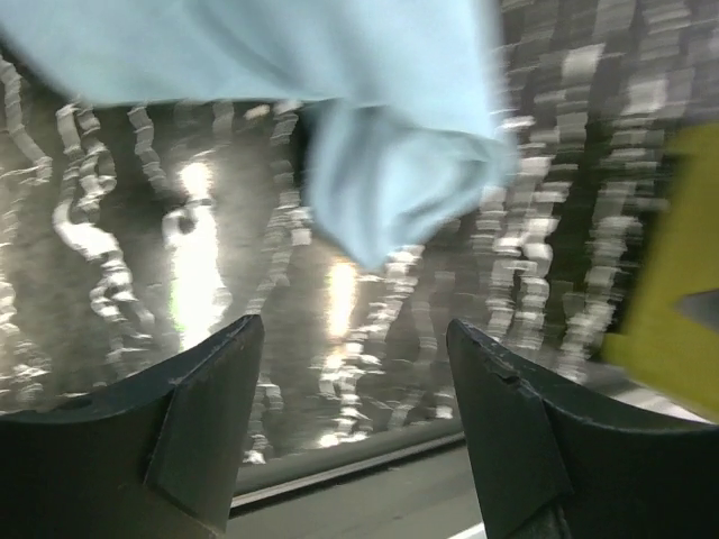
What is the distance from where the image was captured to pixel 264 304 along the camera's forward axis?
31.1 centimetres

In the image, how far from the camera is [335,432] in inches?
14.81

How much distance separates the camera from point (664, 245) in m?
0.526

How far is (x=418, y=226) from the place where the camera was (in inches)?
13.95

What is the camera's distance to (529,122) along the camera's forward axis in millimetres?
409

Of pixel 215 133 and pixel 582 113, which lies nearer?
pixel 215 133

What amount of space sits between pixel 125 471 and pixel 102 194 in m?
0.223

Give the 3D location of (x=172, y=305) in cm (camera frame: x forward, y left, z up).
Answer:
(27.8, 12.0, -2.1)

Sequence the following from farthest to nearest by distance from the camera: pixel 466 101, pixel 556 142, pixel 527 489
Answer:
pixel 556 142
pixel 466 101
pixel 527 489

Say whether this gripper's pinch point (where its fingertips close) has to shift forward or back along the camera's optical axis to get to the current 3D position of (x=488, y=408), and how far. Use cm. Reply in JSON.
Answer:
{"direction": "back", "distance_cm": 4.3}

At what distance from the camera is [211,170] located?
0.270 meters

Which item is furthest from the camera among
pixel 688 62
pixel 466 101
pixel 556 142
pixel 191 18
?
pixel 688 62

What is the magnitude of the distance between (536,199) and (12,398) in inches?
17.56

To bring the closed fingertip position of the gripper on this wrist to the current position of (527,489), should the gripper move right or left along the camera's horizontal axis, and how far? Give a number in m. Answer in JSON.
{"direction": "right", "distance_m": 0.033}

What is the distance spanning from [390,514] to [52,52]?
1.484ft

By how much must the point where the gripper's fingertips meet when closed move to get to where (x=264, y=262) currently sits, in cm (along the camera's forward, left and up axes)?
(15.4, 6.5, 2.7)

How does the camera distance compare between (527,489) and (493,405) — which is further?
(493,405)

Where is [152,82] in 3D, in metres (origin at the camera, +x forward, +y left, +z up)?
(0.240, 0.115, 0.106)

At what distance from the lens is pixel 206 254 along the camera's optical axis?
28.1 cm

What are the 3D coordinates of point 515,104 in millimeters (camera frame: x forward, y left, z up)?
(393, -139, 152)

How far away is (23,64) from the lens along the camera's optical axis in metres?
0.212

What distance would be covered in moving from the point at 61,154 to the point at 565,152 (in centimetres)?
43.4

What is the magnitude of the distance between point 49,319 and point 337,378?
20.5 centimetres

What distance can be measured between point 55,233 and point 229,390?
18.9 centimetres

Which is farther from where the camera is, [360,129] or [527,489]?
[360,129]

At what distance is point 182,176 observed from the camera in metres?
0.263

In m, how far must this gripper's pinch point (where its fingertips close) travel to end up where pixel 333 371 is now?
0.218
